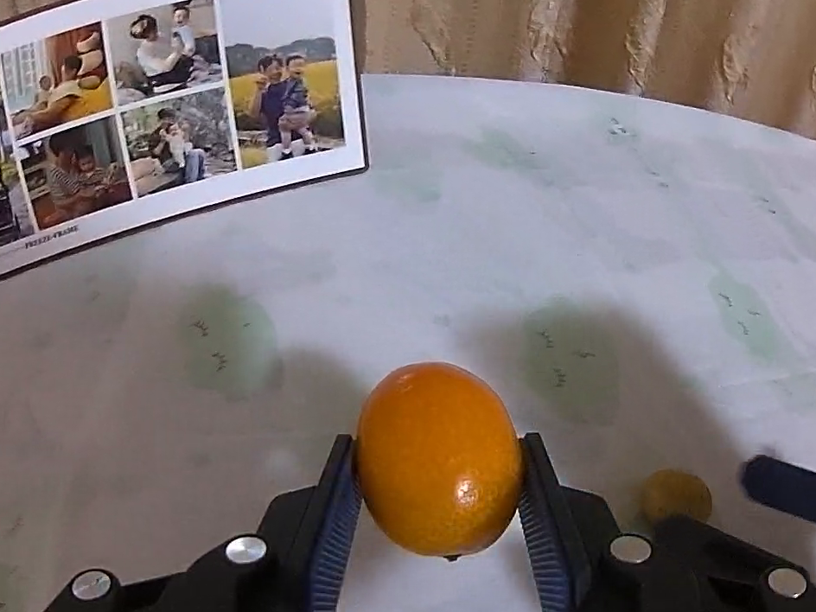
To grasp the orange fruit at column 436, row 435, what opening width is needed?
Options: 76mm | 35mm | 52mm
35mm
how far away is the photo sheet at column 105, row 115 from the orange fruit at column 436, row 435
Options: 165mm | 265mm | 424mm | 679mm
265mm
